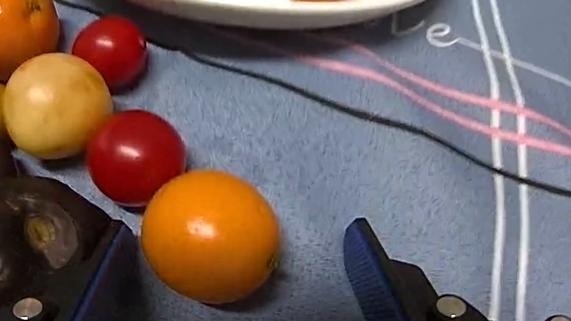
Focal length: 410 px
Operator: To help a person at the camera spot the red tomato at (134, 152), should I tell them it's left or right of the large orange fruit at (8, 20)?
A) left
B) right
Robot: B
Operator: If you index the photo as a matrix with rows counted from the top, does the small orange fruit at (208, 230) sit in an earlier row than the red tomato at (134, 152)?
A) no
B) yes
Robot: A
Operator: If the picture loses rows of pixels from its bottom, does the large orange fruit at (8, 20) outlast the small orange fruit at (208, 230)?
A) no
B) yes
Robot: B
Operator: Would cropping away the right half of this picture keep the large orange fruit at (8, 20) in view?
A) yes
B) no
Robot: A
